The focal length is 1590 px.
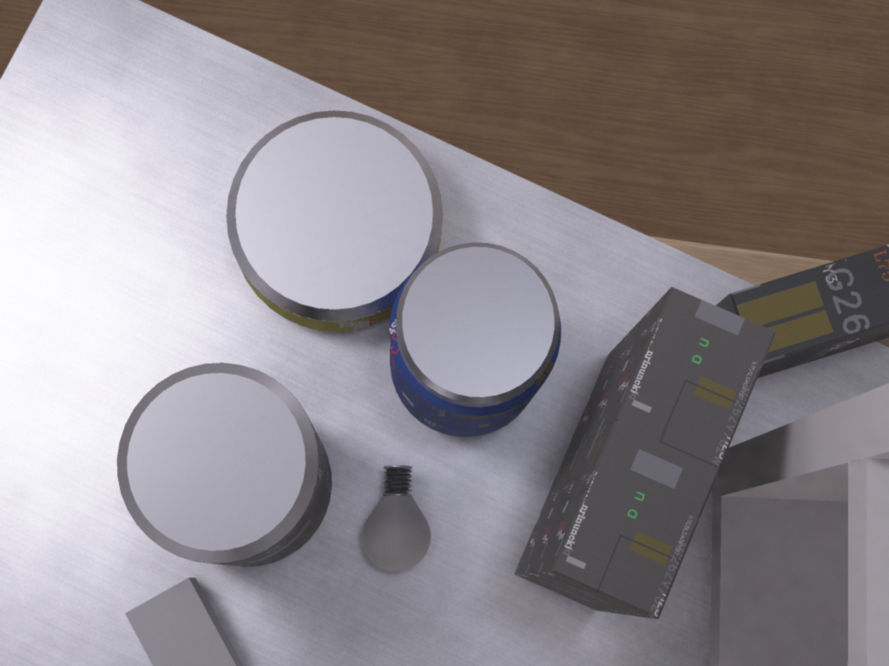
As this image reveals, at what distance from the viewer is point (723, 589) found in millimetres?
621

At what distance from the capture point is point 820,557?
62.4cm

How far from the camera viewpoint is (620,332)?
65.4 centimetres

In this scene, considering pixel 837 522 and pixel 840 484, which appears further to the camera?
pixel 837 522

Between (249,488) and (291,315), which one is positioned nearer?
(249,488)

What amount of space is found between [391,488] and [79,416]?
13.0 centimetres

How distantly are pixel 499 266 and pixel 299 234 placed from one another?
0.350 ft

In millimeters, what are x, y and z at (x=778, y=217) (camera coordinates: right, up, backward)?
(297, 103, -1417)

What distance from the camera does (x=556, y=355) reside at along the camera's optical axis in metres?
0.56

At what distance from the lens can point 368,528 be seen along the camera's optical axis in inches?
24.31

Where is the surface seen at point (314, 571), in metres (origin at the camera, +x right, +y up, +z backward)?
(-0.052, -0.095, -0.635)

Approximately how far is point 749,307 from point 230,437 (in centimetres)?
19.1

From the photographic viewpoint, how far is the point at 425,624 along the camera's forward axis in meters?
0.63

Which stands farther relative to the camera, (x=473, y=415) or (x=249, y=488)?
(x=473, y=415)

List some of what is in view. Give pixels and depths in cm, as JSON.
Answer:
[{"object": "jar", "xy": [472, 338], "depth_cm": 54.2}, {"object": "can", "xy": [332, 218], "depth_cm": 62.1}]

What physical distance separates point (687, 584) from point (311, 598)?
150mm

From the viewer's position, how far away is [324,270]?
0.62 metres

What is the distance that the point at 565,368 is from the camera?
2.134 feet
